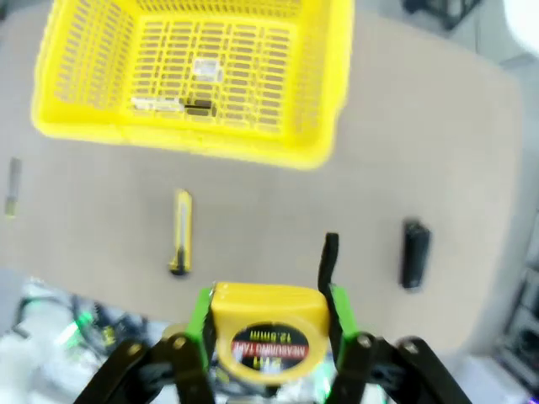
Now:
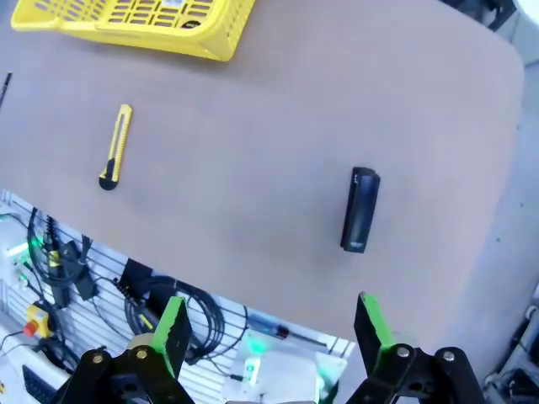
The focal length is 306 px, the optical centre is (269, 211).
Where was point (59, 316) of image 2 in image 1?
hidden
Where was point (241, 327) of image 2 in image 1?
hidden
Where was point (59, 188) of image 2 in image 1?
[120, 280]
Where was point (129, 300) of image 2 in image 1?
hidden
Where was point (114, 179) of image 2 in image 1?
[186, 268]
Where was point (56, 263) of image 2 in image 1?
[112, 337]
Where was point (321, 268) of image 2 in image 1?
[386, 304]
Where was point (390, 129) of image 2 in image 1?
[429, 183]
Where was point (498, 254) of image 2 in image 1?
hidden
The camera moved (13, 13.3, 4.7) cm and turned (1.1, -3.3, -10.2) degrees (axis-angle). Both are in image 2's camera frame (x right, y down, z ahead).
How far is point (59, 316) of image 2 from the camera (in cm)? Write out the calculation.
Same point in image 1: hidden, so can't triangulate
Depth ≈ 69.6 cm
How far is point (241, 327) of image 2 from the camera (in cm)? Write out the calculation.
Same point in image 1: hidden, so can't triangulate
Depth ≈ 63.9 cm
